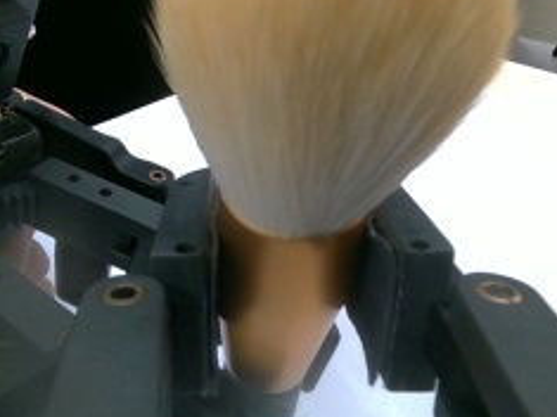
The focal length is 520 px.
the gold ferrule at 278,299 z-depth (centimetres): 8.9
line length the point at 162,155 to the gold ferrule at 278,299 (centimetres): 33.7
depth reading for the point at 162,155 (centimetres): 40.8
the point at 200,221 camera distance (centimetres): 8.3
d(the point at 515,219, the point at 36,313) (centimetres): 27.7
